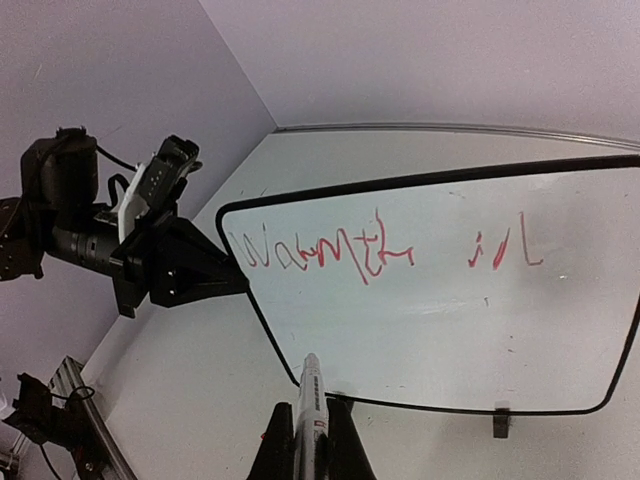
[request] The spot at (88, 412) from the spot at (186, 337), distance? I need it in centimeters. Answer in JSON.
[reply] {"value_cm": 24.4}
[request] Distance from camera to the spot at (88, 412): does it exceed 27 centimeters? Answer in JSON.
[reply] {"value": true}
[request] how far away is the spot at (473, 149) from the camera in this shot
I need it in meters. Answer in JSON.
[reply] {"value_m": 0.481}
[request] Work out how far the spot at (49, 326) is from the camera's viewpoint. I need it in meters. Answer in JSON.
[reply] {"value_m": 0.525}
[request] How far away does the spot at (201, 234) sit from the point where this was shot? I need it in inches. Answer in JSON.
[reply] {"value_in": 11.3}
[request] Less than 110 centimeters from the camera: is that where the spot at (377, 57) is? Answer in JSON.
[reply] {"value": true}
